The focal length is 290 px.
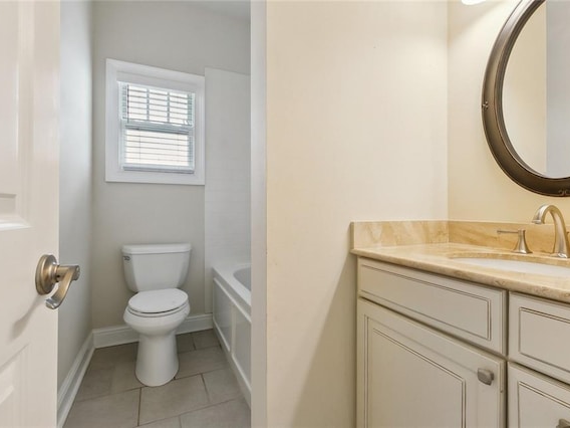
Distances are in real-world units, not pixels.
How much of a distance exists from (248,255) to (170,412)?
4.24ft

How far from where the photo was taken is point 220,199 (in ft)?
8.23

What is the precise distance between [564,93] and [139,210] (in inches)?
99.6

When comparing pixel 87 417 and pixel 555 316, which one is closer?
pixel 555 316

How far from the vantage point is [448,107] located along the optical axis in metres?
1.35

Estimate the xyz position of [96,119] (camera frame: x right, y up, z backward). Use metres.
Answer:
(-1.39, 0.70, -2.17)

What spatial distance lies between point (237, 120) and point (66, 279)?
227 centimetres

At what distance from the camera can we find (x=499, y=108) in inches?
45.0

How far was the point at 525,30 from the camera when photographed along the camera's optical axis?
1.08 meters

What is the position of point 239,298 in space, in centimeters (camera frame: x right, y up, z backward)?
(-26, -49, -166)

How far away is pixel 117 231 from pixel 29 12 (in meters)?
2.03

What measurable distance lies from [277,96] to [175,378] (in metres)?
1.71

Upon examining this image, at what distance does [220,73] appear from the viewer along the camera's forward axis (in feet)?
8.24

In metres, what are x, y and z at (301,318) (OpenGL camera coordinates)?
(0.06, -0.39, -1.06)

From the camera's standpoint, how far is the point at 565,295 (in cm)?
54

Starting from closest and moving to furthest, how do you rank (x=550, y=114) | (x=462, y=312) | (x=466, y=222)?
(x=462, y=312)
(x=550, y=114)
(x=466, y=222)

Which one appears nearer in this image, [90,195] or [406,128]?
[406,128]

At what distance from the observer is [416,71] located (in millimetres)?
1279

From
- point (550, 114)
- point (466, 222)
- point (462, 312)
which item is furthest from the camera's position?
point (466, 222)

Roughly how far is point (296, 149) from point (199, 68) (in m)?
1.89

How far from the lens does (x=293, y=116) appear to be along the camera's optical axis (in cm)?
104

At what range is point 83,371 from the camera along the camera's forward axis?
181 cm
